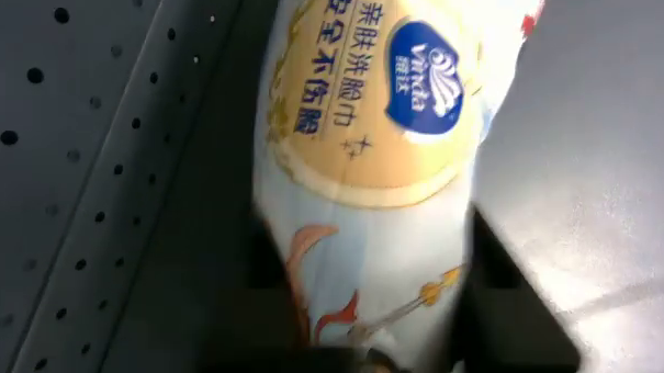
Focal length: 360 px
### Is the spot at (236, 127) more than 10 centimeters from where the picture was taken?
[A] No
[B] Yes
B

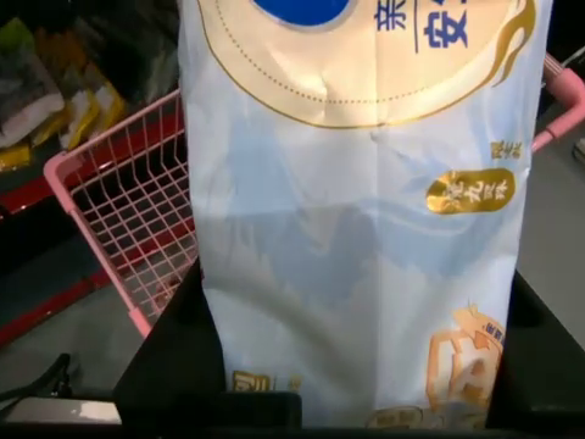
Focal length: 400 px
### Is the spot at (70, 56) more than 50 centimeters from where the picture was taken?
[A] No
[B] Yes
B

